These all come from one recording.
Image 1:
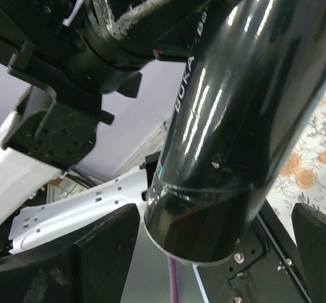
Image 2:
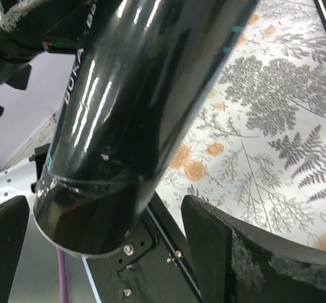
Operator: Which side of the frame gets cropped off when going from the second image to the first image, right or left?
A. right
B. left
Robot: A
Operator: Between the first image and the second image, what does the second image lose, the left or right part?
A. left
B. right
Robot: A
